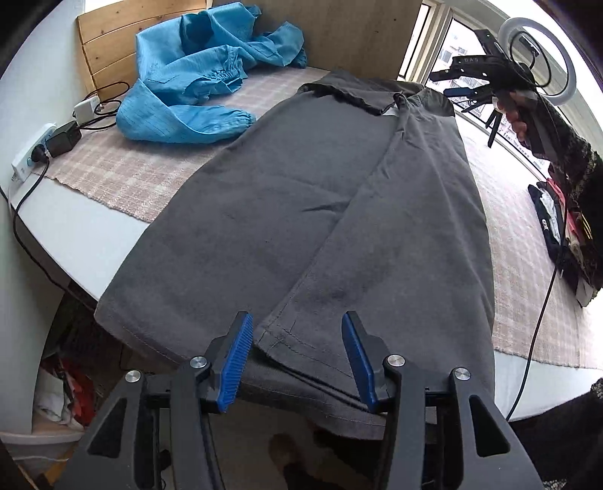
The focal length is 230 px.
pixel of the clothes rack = Not in frame
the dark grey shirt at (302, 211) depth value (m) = 0.190
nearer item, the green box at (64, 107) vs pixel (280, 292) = Green box not found
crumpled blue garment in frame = Yes
